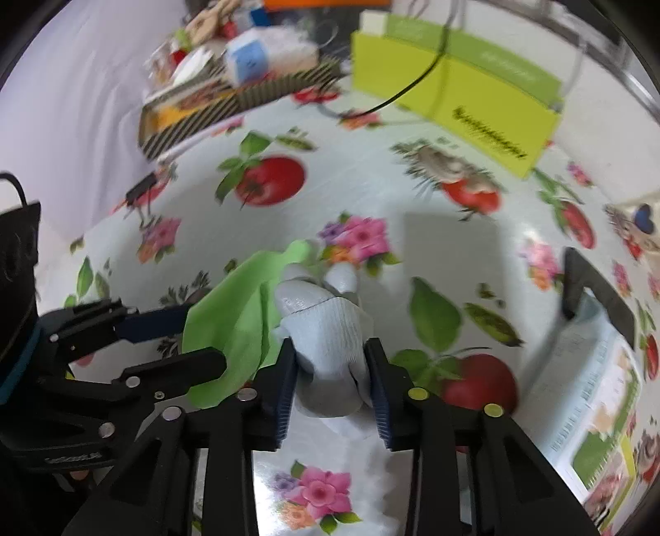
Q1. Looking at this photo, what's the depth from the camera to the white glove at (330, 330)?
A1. about 10.8 cm

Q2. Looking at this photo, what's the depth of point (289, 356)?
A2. about 10.3 cm

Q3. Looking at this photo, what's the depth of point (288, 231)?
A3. about 18.9 cm

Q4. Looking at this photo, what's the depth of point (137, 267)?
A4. about 18.8 cm

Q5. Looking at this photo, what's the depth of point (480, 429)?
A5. about 6.0 cm

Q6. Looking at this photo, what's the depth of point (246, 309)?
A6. about 14.6 cm

